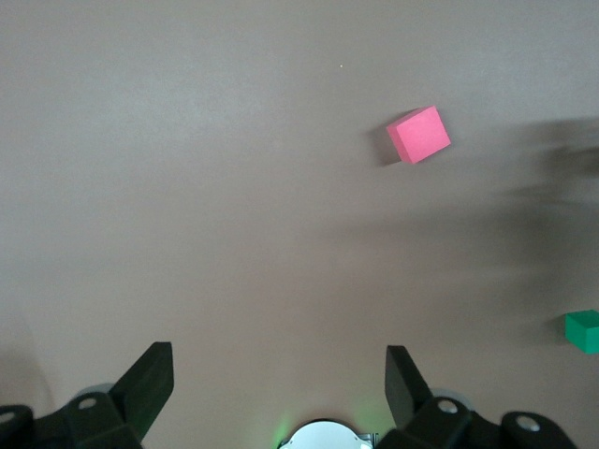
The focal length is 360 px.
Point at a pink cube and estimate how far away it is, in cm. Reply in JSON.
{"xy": [418, 135], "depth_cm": 50.1}
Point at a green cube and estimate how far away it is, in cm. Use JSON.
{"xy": [581, 323], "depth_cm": 61.2}
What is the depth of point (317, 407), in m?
0.691
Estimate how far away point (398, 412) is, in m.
0.128
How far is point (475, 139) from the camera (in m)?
0.560
